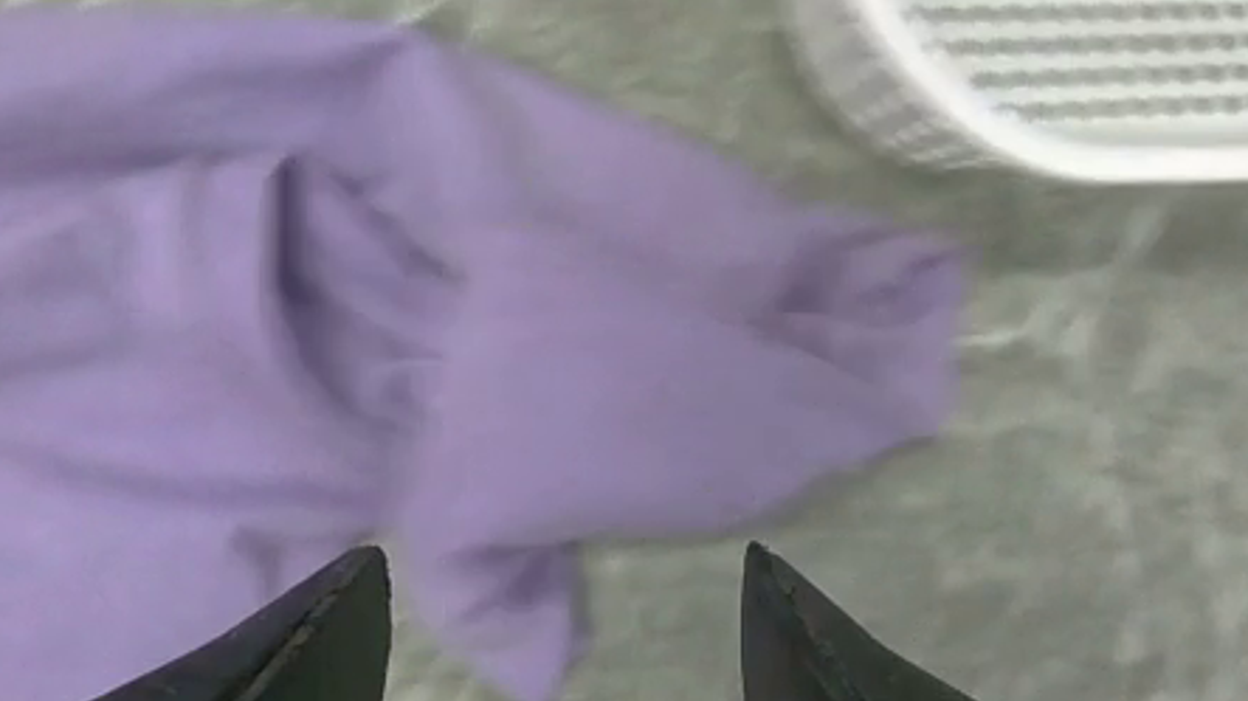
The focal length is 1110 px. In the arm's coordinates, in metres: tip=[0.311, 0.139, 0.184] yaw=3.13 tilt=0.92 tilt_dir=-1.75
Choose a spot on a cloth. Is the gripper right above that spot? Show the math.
Cloth: pixel (85, 319)
Spot straight below the gripper: (470, 527)
Gap right in the image ~ -0.094 m
Gap up in the image ~ 0.052 m
Image right, in the arm's axes = (cos(yaw), sin(yaw)) = (cos(3.13), sin(3.13)) = (-1.000, 0.012)
Image up, in the arm's axes = (-sin(yaw), cos(yaw)) = (-0.012, -1.000)
Move = gap right * image right + gap up * image up = -0.094 * (-1.000, 0.012) + 0.052 * (-0.012, -1.000) = (0.093, -0.053) m
Goal = tip + move = (0.311, 0.139) + (0.093, -0.053) = (0.404, 0.086) m
Length of the move = sqrt(0.093**2 + (-0.053)**2) = 0.107 m
Lined up (within 0.02 m)? 0.107 >= 0.02, so no
